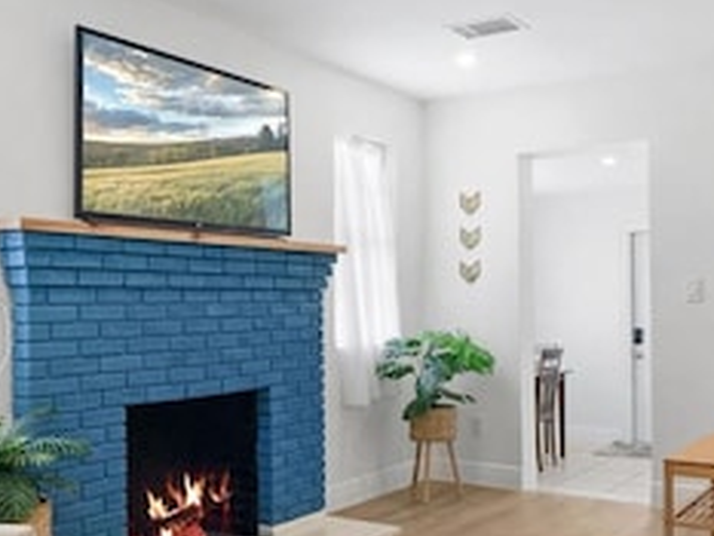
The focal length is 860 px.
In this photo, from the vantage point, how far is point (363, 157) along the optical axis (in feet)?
17.9

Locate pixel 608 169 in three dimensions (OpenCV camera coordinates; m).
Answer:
(2.13, -0.80, 7.17)

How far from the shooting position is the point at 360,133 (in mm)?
5384

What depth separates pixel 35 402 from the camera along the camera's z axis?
335cm

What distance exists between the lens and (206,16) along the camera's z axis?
4310 millimetres

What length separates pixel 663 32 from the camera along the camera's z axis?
4.42m

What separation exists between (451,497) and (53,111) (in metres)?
3.18

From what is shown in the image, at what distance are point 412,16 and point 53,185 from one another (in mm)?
1844

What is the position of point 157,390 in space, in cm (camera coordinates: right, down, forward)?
(-86, 55, 384)

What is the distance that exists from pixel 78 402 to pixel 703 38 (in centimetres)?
356

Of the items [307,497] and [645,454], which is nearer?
[307,497]

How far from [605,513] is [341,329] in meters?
1.88

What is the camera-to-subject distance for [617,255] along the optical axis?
772 centimetres

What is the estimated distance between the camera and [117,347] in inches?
145

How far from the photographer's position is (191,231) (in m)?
4.02

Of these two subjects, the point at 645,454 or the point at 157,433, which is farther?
the point at 645,454

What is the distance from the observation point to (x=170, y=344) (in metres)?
3.91

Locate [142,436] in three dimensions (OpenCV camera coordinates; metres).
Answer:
(-0.97, 0.79, 4.00)

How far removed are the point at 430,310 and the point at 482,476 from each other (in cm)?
118

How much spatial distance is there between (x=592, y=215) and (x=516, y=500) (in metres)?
3.53
